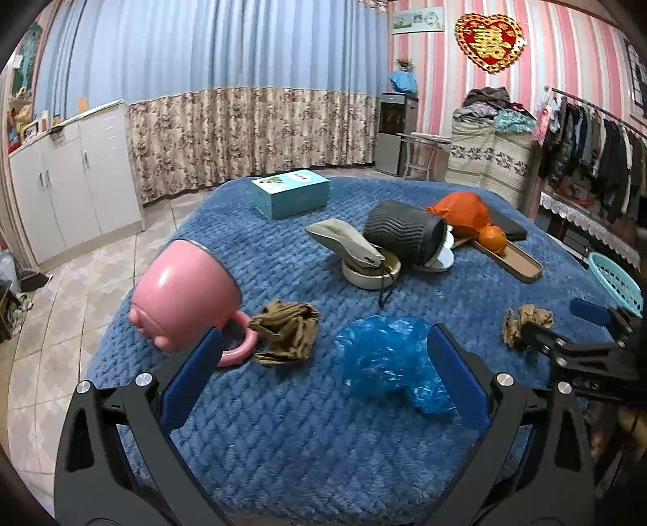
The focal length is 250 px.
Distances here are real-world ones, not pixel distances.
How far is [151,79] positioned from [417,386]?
243.7 cm

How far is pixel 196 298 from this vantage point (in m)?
0.146

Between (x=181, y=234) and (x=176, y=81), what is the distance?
2.104 m

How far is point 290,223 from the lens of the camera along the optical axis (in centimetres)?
35.2

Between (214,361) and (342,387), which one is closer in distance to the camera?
(214,361)

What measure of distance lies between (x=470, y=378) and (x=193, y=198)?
90.30 inches

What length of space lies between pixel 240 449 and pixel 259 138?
252.2cm

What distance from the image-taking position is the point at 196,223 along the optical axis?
0.347 m

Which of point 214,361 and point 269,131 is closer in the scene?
point 214,361

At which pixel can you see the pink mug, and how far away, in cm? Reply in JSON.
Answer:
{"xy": [183, 291], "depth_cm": 14.2}

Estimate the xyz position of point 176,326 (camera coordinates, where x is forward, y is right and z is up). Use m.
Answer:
(0.134, -0.093, -0.044)

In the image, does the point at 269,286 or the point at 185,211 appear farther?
the point at 185,211

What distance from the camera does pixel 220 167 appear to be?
208.9cm

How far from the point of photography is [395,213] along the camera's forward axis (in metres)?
0.249

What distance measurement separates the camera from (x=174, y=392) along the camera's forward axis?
6.1 cm

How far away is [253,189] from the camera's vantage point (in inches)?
15.13

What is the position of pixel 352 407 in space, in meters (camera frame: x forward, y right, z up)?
(0.140, 0.018, -0.097)

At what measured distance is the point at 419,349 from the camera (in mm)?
128
